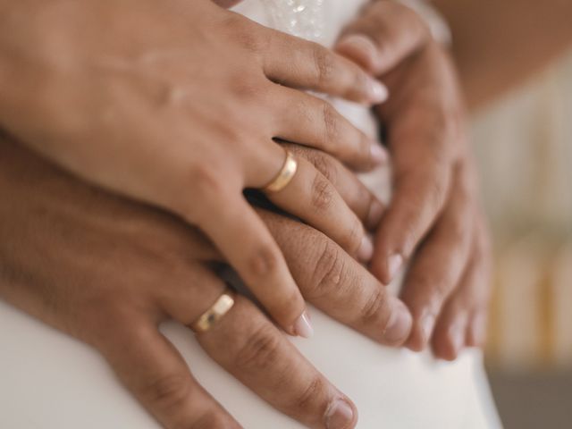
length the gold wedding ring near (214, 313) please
2cm
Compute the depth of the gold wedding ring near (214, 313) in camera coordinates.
37cm
